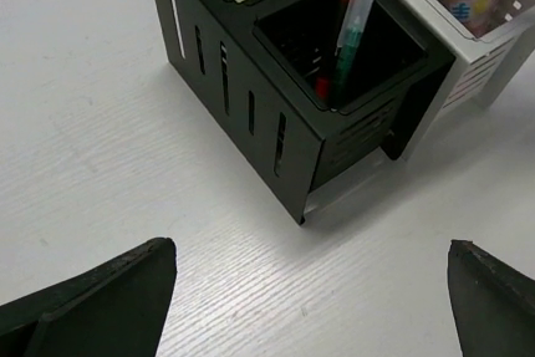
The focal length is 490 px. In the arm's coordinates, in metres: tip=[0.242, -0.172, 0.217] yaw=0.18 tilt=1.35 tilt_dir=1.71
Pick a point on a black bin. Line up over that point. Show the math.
Black bin: at (249, 55)
Spot straight below the gripper: (268, 355)
Error right in the image ≈ -0.028 m
Error up in the image ≈ 0.144 m
Image right, in the arm's axes = (cos(yaw), sin(yaw)) = (cos(0.18), sin(0.18)) = (0.984, 0.179)
Image up, in the arm's axes = (-sin(yaw), cos(yaw)) = (-0.179, 0.984)
Move = error right * image right + error up * image up = -0.028 * (0.984, 0.179) + 0.144 * (-0.179, 0.984) = (-0.053, 0.137) m
Target = tip + move = (0.242, -0.172) + (-0.053, 0.137) = (0.189, -0.035) m
Distance to move = sqrt((-0.053)^2 + 0.137^2) = 0.147 m
Lined up to begin with (within 0.02 m)? 0.147 >= 0.02, so no
